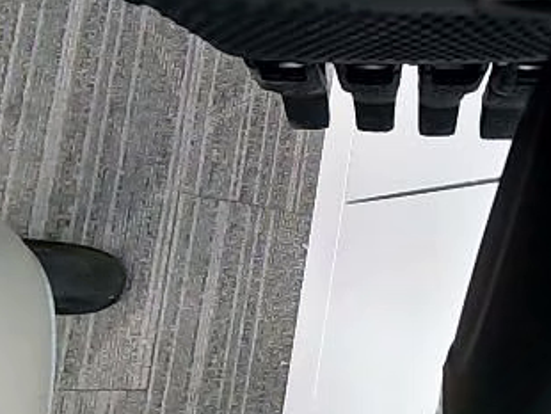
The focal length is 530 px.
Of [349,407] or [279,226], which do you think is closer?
[349,407]

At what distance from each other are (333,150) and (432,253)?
0.869ft

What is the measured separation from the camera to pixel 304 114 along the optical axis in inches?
6.01

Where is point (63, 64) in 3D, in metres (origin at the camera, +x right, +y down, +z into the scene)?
(-0.206, -0.144, 0.605)

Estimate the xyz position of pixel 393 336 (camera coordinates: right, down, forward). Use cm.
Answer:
(9.5, 10.5, 41.8)

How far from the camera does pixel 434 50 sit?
0.078 meters

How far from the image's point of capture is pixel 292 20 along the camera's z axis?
0.075 metres

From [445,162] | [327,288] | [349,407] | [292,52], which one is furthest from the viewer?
[327,288]

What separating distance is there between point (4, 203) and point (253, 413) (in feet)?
1.100

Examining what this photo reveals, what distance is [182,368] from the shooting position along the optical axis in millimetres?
615

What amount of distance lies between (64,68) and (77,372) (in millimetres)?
307

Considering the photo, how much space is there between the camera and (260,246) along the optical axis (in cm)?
64.1

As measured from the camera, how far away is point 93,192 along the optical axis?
606 millimetres

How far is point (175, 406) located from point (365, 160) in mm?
338

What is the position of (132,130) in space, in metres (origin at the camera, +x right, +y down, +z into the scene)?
(-0.145, -0.081, 0.616)

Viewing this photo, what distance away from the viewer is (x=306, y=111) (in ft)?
0.495

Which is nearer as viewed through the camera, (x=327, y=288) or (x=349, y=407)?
(x=349, y=407)

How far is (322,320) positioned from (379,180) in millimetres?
172

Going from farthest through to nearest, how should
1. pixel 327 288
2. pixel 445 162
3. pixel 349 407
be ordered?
pixel 327 288 → pixel 349 407 → pixel 445 162

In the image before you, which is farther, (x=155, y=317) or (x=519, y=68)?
(x=155, y=317)

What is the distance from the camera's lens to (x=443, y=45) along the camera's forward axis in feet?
0.247

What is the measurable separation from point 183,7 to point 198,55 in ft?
1.914

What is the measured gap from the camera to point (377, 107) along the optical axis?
155mm
